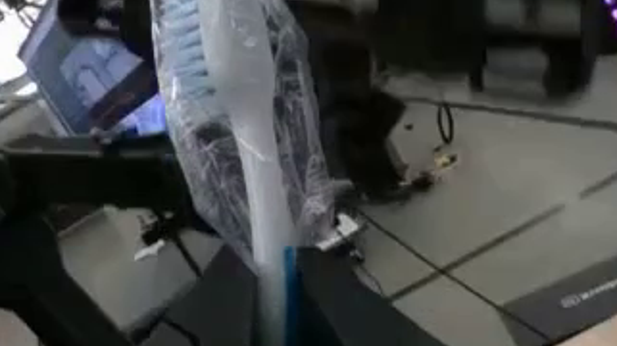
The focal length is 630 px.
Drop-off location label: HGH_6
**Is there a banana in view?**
No, there is no banana in view.

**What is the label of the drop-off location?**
The drop-off location label is HGH_6.

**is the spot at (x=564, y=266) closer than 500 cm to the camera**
yes

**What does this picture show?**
A robot's or hand-held gripper's dark jaws hold a white toothbrush in clear plastic wrapping above a grey surface with cables and dark equipment around it.

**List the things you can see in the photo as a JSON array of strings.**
["toothbrush in clear plastic wrapping", "dark gripper jaws", "screen", "cables", "dark equipment", "grey surface"]

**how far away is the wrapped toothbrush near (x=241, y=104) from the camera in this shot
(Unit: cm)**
9.7

